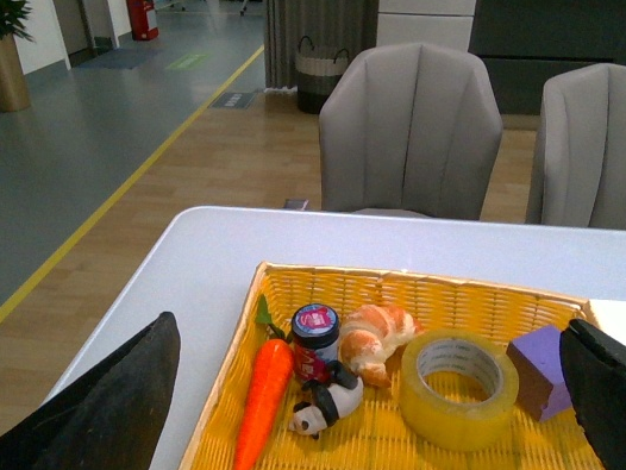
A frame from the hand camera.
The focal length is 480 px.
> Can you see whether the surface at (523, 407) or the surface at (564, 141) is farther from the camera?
The surface at (564, 141) is more distant.
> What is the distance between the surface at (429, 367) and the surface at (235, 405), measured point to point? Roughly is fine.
My estimate is 0.20 m.
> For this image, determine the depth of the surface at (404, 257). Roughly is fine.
About 0.72 m from the camera.
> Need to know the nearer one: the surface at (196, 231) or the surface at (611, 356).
Should be the surface at (611, 356).
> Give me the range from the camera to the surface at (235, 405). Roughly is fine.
It's 0.43 m away.
